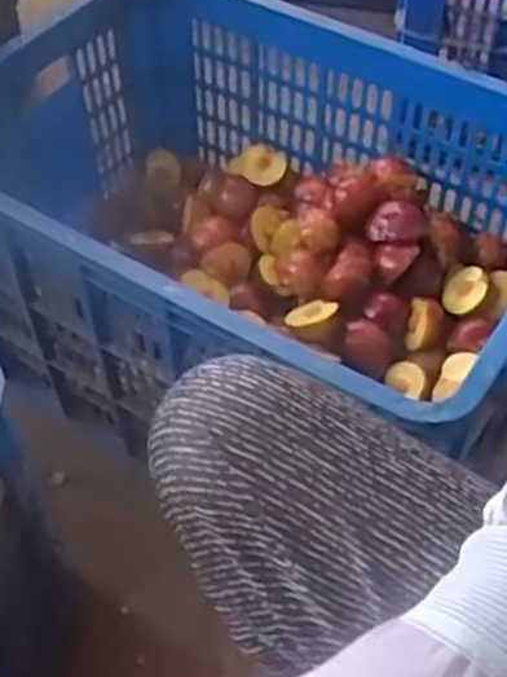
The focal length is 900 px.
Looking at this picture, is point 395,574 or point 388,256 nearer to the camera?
point 395,574

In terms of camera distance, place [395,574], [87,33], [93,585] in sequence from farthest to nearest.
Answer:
1. [87,33]
2. [93,585]
3. [395,574]

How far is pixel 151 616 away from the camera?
0.82m

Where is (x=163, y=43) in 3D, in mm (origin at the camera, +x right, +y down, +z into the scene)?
(-95, -311, 964)

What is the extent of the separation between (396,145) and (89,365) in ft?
1.21

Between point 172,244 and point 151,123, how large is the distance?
0.510ft

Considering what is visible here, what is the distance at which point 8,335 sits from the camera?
886mm

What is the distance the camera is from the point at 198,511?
0.43 meters

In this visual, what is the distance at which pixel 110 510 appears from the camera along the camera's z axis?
2.941 feet

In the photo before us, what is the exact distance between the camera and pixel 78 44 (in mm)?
911

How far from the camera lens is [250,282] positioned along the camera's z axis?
858mm

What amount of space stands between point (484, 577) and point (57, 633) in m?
0.58

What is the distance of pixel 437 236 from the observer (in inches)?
33.47

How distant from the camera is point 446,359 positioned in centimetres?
81.5

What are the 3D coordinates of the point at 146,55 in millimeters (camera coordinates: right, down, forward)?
(-113, -300, 967)

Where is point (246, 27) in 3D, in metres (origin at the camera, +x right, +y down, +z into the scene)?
(-0.007, -0.312, 0.915)

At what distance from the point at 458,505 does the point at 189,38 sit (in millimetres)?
690

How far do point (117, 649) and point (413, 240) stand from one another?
45.3 cm

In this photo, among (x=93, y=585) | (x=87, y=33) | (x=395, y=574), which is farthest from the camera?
(x=87, y=33)

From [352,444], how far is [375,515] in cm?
3.5

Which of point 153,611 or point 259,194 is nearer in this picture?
point 153,611

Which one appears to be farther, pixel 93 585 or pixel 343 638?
pixel 93 585

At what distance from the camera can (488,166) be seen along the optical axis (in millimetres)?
853
